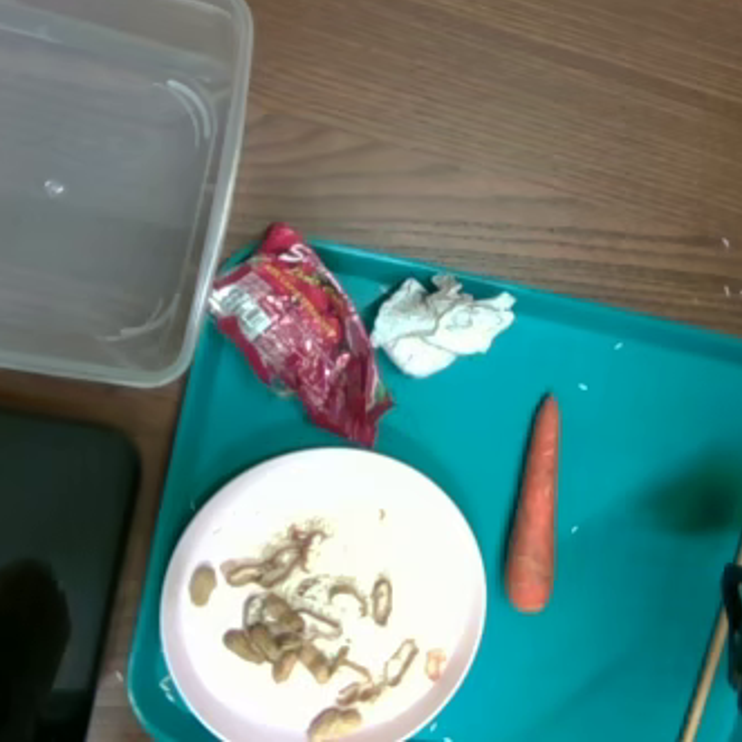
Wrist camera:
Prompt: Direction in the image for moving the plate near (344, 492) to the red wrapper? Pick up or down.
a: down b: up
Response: b

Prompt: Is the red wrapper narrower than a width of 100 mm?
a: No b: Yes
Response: b

